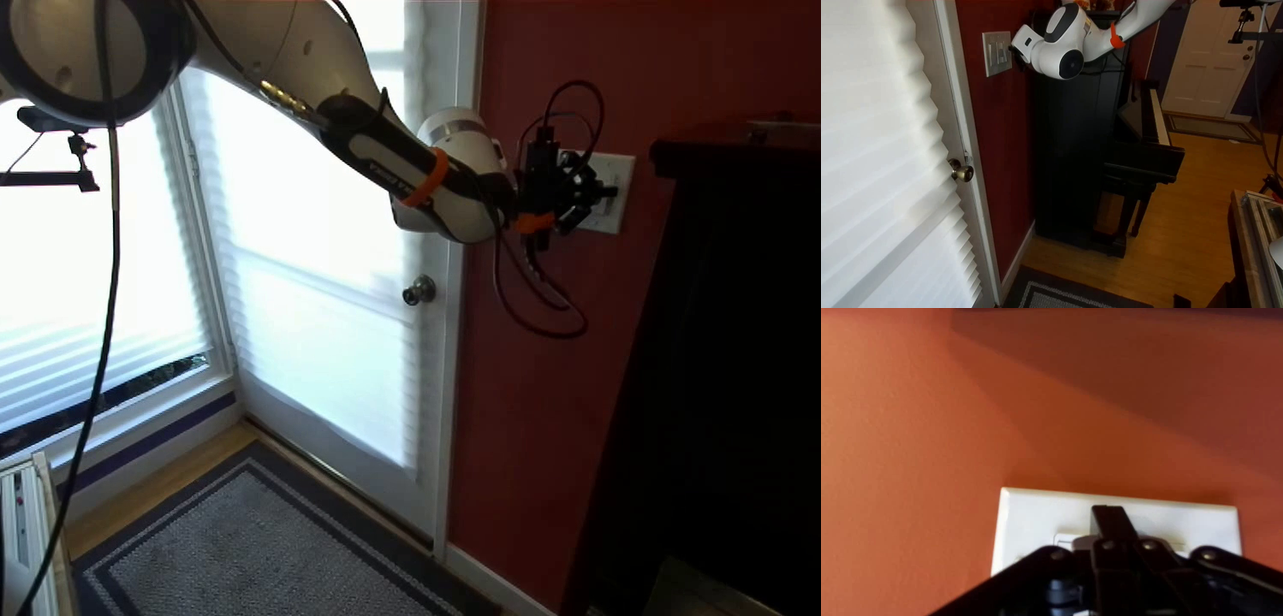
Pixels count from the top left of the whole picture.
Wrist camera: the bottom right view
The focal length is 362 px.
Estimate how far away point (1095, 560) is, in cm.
11.8
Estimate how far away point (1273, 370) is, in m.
0.215
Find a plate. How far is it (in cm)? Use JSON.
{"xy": [1029, 510], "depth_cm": 18.2}
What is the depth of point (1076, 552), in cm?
13.4
